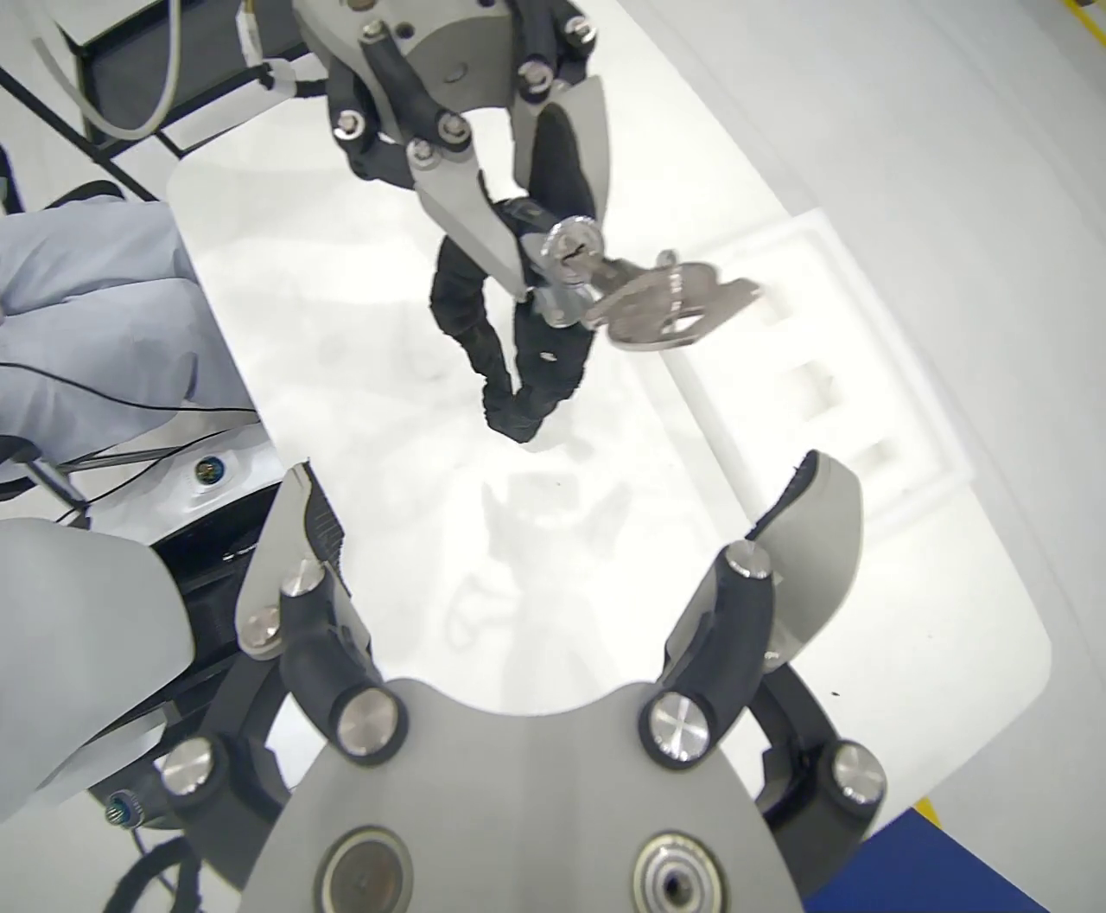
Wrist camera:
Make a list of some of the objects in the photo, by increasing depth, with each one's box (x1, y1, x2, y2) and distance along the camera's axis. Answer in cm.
white foam tray: [664, 211, 972, 540]; 39.2 cm
black metal cart: [0, 0, 308, 201]; 74.2 cm

